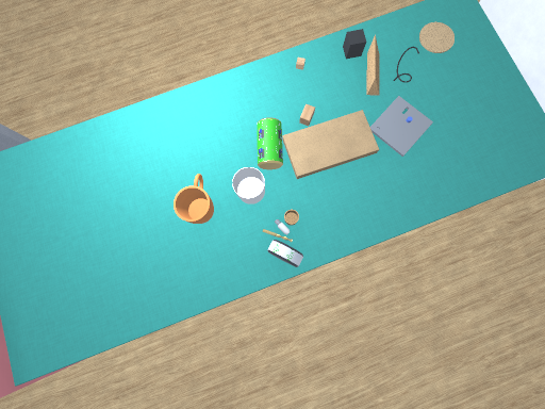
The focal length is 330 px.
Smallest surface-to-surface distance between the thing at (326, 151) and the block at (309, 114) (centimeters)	1.2
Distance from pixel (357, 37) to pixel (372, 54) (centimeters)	6.2
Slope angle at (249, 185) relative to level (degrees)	0
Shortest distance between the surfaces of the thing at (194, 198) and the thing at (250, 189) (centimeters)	6.1
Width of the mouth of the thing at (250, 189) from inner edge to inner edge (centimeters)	7.6
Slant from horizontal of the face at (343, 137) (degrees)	0
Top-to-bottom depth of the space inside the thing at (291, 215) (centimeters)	2.7
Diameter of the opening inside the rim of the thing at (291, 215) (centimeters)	3.4
